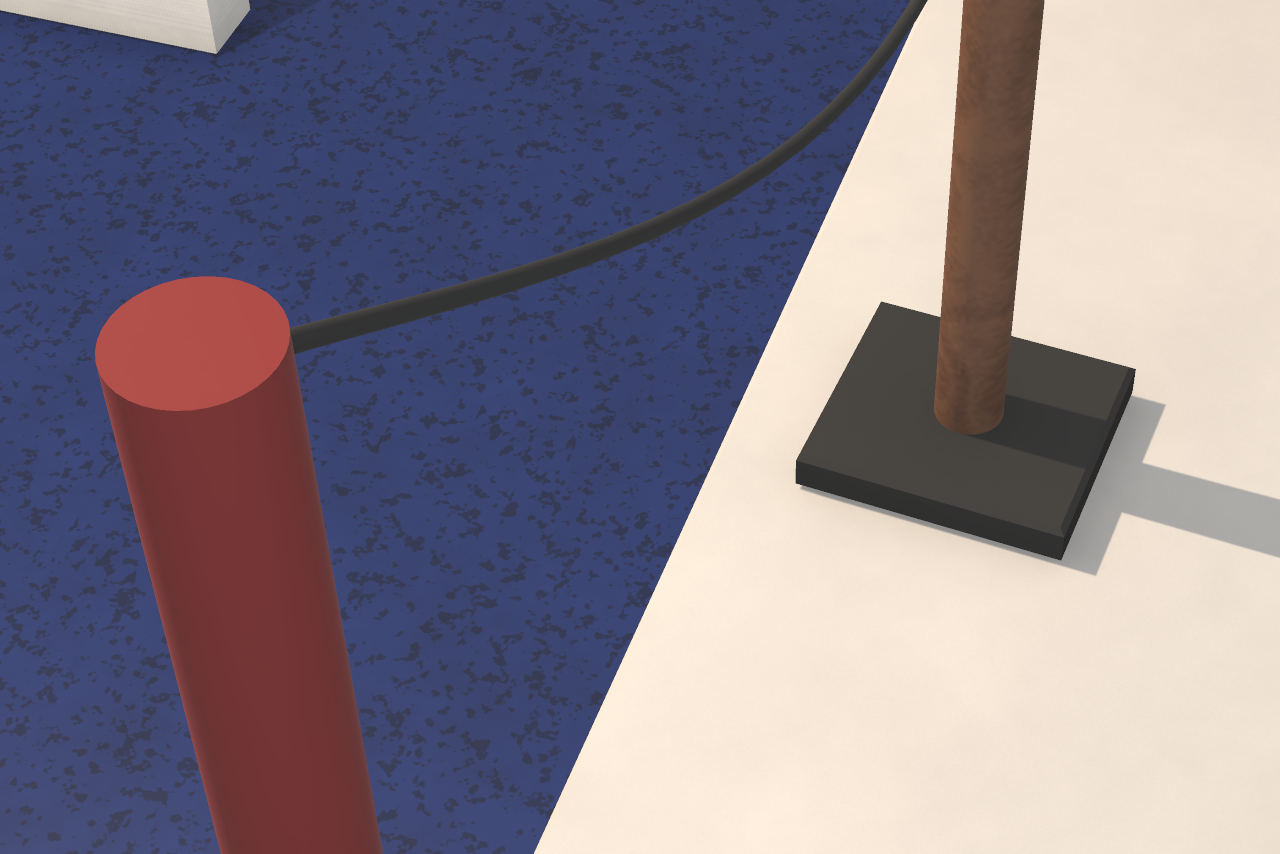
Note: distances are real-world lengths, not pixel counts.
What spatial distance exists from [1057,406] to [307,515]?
532 millimetres

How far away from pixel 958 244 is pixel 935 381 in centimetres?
8.3

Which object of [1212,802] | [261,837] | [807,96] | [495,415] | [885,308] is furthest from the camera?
[807,96]

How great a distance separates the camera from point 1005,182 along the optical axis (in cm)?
76.6

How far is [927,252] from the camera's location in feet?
3.042

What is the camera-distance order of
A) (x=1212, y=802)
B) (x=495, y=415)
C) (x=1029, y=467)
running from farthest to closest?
(x=495, y=415) > (x=1029, y=467) > (x=1212, y=802)

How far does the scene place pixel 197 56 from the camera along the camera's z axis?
2.110m

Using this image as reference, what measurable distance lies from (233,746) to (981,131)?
430 millimetres

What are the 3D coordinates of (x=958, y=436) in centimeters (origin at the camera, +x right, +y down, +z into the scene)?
(10.5, 0.3, 84.1)

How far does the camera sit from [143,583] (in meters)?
1.708

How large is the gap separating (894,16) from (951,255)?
53.53 inches

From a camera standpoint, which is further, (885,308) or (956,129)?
(885,308)

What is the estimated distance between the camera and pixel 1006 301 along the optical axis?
2.636 feet

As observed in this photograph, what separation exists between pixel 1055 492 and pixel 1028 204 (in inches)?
6.27

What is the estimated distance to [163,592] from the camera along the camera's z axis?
35.6 centimetres

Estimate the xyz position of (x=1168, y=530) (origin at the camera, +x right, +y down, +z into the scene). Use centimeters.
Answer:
(17.1, 3.4, 83.0)

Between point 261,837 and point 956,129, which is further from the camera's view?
point 956,129

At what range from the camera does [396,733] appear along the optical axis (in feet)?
5.294

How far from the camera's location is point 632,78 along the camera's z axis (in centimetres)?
207.2

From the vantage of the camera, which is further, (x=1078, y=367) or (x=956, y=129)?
(x=1078, y=367)

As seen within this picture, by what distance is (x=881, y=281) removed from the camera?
0.917m

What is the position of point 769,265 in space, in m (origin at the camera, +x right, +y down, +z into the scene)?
(0.096, -0.120, 1.909)

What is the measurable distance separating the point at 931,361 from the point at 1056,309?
0.064 metres
